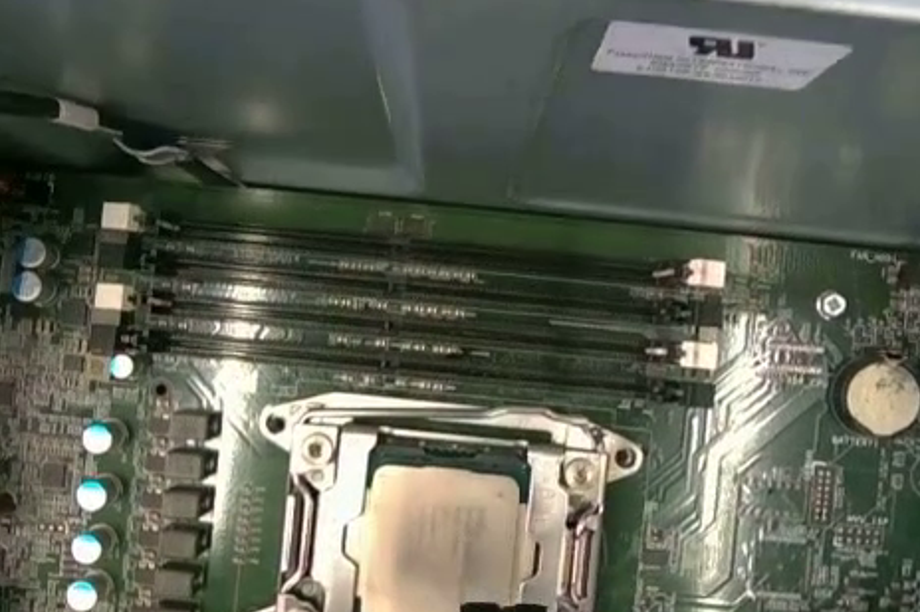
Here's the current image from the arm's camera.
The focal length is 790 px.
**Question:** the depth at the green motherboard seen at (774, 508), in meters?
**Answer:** 0.212 meters, roughly.

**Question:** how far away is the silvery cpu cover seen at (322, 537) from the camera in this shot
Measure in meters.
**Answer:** The silvery cpu cover seen at (322, 537) sits about 0.205 meters away.

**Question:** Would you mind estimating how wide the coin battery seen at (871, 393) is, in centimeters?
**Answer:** Roughly 2.3 centimeters.

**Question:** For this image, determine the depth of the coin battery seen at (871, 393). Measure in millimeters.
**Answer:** The coin battery seen at (871, 393) sits about 207 millimeters away.

